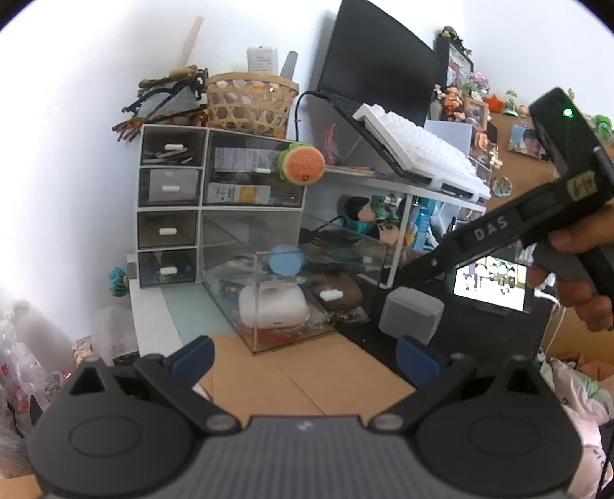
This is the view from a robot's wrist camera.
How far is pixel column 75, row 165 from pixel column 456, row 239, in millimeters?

My estimate is 480 mm.

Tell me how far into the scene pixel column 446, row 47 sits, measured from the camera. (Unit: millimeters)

Maybe 599 mm.

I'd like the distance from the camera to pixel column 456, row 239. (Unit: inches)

It's roughly 6.0 in from the lens.

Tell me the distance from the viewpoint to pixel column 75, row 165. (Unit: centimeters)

Around 29.8 cm.

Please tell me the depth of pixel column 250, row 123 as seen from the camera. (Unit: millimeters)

About 283 mm from the camera.

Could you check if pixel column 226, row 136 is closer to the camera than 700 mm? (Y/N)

Y

